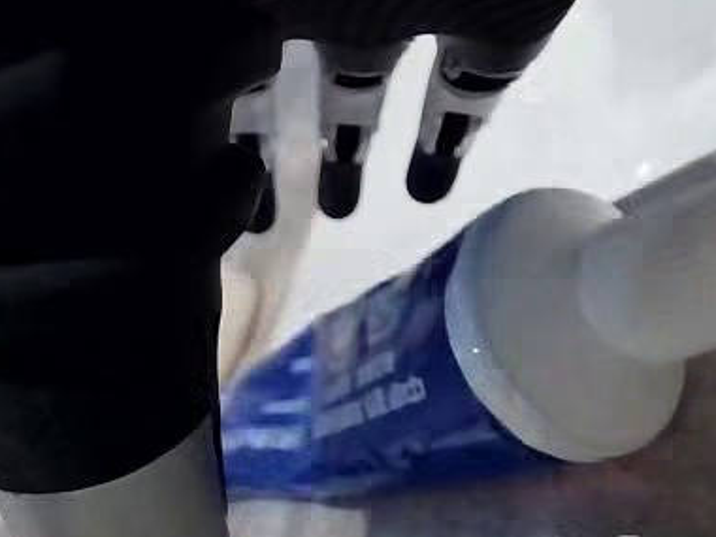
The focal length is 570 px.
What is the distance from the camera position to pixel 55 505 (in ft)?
0.235

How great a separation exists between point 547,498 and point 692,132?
0.185m

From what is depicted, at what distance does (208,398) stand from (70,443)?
2.5 cm

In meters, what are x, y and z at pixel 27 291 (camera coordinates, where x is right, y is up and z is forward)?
(-0.034, -0.002, 0.056)

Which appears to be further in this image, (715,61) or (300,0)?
(715,61)

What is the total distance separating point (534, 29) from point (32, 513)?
0.361 feet

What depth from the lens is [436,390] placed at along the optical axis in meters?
0.132

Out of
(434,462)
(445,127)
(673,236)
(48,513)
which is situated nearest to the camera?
(48,513)

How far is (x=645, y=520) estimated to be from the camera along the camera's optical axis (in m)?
0.141

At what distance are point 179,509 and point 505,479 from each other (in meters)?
0.098

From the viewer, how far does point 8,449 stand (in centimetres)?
6.8

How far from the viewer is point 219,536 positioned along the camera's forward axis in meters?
0.089

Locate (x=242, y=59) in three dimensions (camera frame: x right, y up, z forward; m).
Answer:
(-0.011, 0.020, 0.053)

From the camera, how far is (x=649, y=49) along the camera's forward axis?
0.307 metres

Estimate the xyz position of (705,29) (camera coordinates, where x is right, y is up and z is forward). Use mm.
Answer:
(163, 113, 289)

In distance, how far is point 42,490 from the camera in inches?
2.77

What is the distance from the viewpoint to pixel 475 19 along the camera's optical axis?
0.300 feet

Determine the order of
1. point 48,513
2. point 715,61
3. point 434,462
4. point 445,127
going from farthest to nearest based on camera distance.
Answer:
point 715,61, point 445,127, point 434,462, point 48,513

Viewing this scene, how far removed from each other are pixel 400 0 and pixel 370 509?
0.173 meters

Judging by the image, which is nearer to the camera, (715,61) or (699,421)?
(699,421)

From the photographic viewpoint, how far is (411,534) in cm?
18.8

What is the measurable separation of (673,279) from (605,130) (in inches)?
7.92

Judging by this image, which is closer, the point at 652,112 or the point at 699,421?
the point at 699,421
